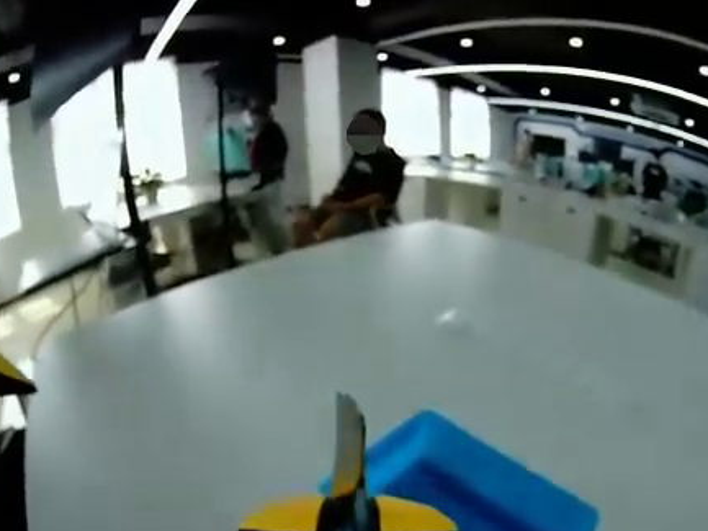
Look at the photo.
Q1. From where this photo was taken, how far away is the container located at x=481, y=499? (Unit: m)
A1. Roughly 0.22 m.

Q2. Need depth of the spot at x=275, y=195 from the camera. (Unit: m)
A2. Its depth is about 2.18 m.

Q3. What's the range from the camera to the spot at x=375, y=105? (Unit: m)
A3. Roughly 3.38 m from the viewpoint.

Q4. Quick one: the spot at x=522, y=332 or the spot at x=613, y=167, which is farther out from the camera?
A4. It would be the spot at x=613, y=167.

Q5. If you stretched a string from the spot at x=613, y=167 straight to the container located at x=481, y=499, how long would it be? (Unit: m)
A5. It's about 5.17 m.

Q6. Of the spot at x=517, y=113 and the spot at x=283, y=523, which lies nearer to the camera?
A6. The spot at x=283, y=523 is the nearer one.

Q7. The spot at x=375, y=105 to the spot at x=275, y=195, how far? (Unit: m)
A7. About 1.87 m, straight-line.

